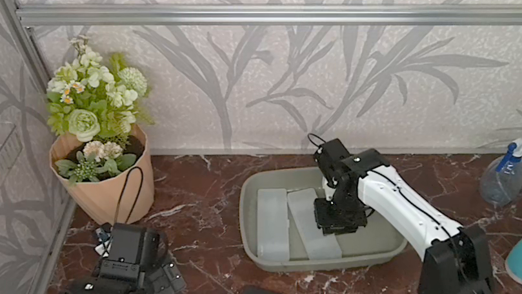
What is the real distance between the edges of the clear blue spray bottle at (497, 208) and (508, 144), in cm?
17.9
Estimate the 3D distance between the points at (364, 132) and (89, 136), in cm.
66.6
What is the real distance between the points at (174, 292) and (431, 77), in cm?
76.6
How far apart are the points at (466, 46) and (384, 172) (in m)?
0.467
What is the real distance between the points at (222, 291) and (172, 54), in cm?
53.2
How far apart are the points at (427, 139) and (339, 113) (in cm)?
25.6
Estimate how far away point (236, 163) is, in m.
1.217
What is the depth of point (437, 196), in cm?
115.2
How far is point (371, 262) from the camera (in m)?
1.014
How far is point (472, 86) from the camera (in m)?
1.133
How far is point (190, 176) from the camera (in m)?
1.195
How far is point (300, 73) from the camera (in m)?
1.103
